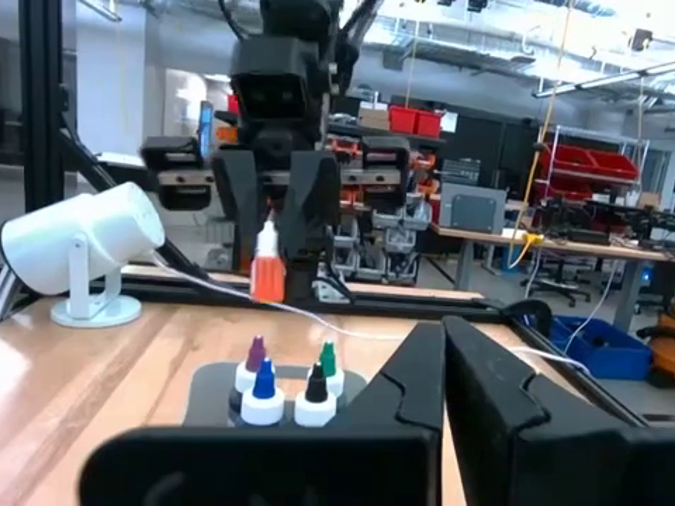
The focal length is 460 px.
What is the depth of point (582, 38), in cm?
458.9
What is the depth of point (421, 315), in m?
0.77
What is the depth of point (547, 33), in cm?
457.5
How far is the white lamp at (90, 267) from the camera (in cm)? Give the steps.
Real size ~ 16.5 cm
Edge pixels: (68, 200), (110, 325)
Size in the image = sqrt((110 - 68)**2 + (325 - 200)**2) = 132 px
Depth = focal length * real size / size in the image = 460 * 16.5 / 132 = 57.5 cm
